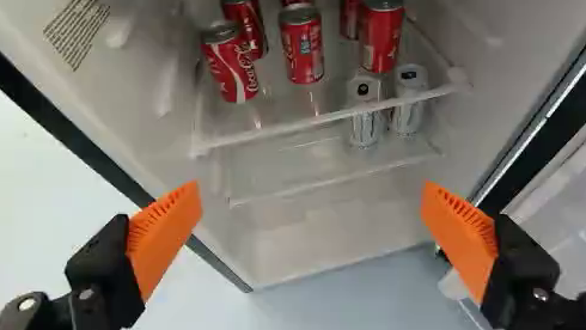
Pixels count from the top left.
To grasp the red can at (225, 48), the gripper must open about 5.2 cm.
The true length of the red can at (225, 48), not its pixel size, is 10.6 cm.
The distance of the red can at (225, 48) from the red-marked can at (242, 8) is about 10.1 cm.
